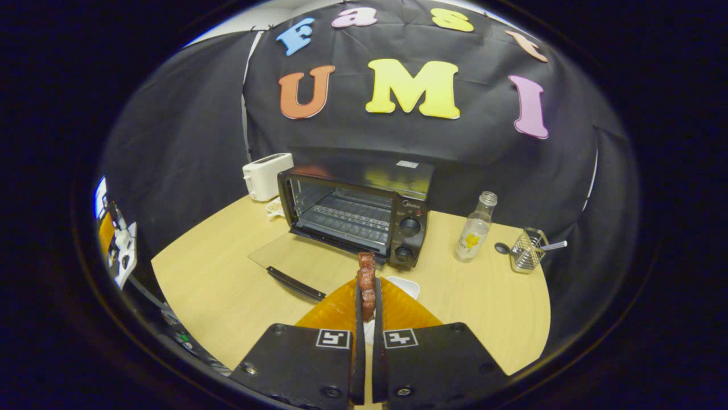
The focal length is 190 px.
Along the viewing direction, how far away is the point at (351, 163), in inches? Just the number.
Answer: 18.1
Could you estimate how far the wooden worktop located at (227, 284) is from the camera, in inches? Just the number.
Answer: 11.9
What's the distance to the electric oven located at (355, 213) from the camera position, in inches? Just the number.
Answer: 20.9
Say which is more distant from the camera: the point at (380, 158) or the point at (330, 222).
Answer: point at (380, 158)
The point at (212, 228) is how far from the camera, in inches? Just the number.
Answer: 19.6
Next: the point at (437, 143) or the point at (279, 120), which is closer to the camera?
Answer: point at (437, 143)
